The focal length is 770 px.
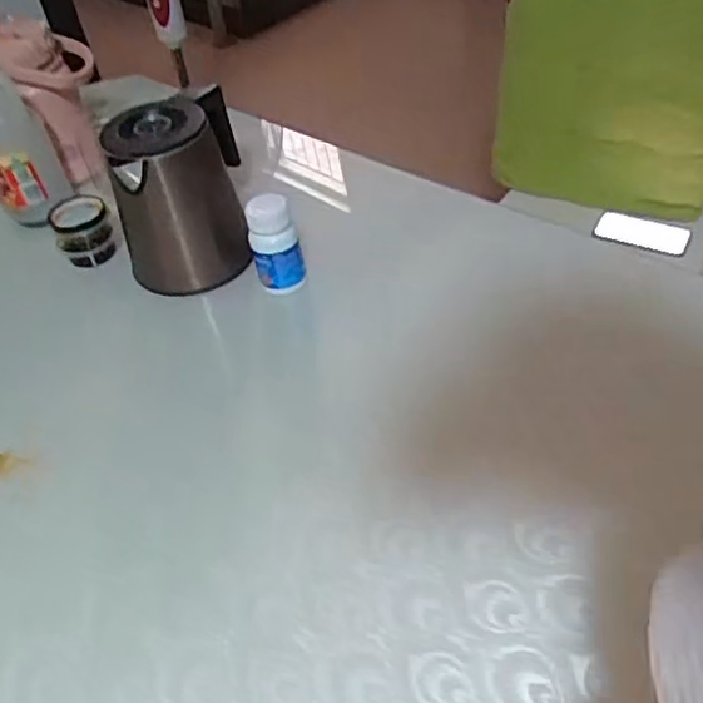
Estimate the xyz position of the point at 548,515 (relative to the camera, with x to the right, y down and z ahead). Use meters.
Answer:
(0.159, 0.132, 0.617)

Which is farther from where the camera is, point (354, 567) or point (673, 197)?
point (673, 197)

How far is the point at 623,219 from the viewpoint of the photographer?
4.398 feet

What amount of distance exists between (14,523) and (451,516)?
0.375m

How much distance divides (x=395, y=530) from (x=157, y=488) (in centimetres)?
22.3

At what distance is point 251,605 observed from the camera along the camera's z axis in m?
0.604

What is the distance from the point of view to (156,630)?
60.4cm

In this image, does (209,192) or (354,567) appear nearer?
(354,567)

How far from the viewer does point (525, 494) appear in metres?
0.648

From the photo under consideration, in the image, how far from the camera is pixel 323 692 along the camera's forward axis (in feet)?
1.808

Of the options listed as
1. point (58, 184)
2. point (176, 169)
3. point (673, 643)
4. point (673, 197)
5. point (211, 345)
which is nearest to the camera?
point (673, 643)

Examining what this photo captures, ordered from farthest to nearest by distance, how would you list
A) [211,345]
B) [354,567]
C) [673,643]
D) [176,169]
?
[211,345]
[176,169]
[354,567]
[673,643]

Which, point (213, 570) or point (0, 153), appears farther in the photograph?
point (0, 153)

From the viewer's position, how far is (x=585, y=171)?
1375mm

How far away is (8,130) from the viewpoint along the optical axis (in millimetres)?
927

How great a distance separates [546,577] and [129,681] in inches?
12.50

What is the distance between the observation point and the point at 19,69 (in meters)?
0.984

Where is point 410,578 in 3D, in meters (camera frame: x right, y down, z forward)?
(0.046, 0.175, 0.598)

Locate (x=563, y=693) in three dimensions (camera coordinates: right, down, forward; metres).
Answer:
(0.146, 0.235, 0.529)

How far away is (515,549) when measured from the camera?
23.74 inches

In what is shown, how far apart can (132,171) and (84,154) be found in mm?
295

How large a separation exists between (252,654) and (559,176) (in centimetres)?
112.4

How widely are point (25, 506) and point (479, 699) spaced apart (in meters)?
0.417
